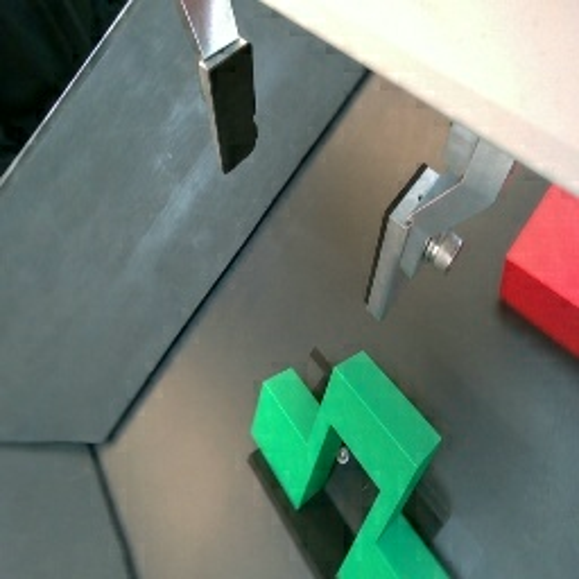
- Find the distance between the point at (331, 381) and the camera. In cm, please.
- 21.7 cm
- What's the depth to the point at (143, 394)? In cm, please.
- 39.0 cm
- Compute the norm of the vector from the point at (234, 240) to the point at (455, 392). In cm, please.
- 24.1 cm
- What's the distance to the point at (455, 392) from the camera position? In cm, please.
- 26.8 cm
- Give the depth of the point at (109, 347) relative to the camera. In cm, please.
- 37.7 cm
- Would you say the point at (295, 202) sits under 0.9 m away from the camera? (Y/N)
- Y
